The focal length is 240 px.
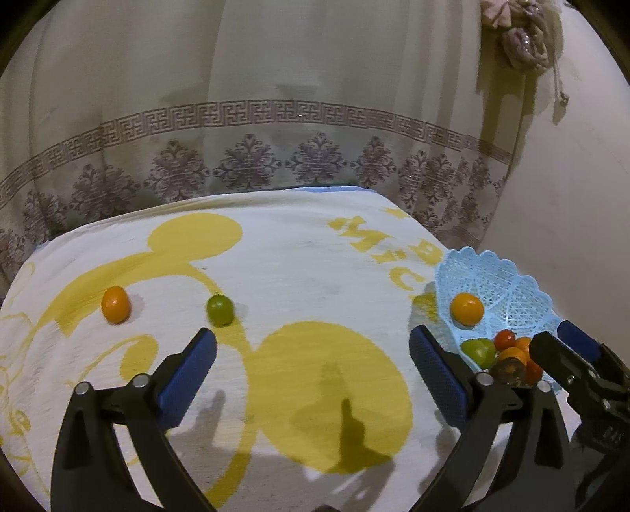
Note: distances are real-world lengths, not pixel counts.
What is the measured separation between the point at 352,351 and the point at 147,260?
0.281 metres

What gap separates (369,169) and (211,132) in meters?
0.400

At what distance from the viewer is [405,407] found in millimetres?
171

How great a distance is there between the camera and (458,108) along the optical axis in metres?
0.441

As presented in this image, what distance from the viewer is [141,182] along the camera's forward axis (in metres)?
0.375

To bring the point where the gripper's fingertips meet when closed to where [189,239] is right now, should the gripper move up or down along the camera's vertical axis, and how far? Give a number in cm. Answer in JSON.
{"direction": "up", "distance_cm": 6.4}

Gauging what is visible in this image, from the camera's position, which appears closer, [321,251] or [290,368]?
[290,368]

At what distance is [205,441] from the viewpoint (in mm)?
135

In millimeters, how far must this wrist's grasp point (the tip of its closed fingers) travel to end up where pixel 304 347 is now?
101

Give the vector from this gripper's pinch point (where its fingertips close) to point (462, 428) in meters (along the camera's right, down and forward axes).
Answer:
(0.049, 0.019, -0.079)

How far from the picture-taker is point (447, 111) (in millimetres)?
450

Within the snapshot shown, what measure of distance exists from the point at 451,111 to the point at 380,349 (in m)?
0.586

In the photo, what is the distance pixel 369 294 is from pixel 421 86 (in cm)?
48.5

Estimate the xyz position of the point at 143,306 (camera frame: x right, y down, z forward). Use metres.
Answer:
(-0.192, 0.053, 0.224)

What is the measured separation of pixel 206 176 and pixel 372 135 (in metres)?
0.393

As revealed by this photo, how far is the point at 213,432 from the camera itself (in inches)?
5.64

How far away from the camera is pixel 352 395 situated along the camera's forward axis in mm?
183

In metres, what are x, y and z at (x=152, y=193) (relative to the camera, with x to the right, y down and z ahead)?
(-0.326, -0.134, 0.402)

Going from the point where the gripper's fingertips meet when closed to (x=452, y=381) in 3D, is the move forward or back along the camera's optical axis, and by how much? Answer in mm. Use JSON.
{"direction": "back", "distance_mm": 64}

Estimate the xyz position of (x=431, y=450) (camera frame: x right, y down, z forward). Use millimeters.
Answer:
(100, 160, 136)

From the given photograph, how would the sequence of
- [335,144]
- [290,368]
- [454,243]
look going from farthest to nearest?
1. [454,243]
2. [335,144]
3. [290,368]

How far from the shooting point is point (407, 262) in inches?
12.73

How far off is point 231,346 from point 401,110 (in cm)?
60.4

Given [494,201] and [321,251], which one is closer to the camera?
[321,251]

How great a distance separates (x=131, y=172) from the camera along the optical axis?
0.350 m

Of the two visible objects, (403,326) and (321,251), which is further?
(321,251)

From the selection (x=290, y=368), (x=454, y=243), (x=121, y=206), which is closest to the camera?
(x=290, y=368)
